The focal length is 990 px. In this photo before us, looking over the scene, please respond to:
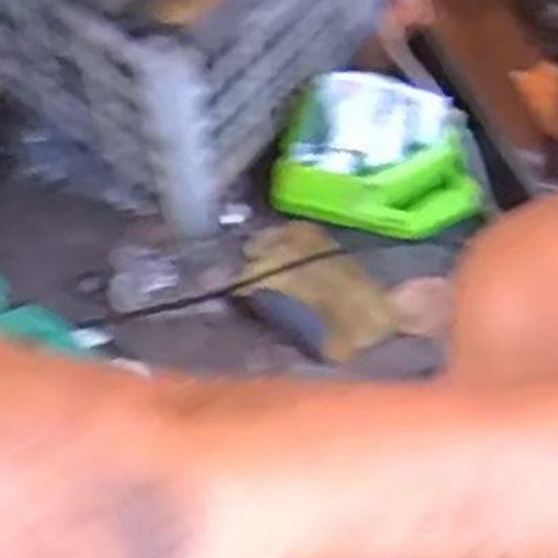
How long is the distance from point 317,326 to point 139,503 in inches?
27.10

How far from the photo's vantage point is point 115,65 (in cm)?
77.5

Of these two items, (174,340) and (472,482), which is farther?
(174,340)

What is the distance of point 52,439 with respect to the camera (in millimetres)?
196

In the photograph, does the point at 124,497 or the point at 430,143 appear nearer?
the point at 124,497

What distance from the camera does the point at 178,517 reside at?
0.202m

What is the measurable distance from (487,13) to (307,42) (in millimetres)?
275

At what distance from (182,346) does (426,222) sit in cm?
24.8

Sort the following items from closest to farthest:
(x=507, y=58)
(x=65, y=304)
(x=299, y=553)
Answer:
(x=299, y=553) < (x=65, y=304) < (x=507, y=58)

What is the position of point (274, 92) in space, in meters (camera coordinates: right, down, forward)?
(-0.004, -0.169, 0.890)

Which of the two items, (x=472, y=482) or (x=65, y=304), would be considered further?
(x=65, y=304)

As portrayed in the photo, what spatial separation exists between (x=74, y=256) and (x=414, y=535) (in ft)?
2.507

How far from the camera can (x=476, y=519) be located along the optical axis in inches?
9.24

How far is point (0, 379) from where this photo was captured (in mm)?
202

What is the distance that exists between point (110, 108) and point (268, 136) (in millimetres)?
153

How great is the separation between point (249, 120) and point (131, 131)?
0.108 meters

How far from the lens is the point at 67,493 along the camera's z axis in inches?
7.67

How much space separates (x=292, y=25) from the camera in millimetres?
854

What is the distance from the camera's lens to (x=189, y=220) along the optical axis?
0.914 m

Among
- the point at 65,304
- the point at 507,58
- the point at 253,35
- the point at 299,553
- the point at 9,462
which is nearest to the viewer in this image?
the point at 9,462

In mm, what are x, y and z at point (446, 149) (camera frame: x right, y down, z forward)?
(153, -119, 893)

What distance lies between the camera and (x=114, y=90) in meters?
0.817
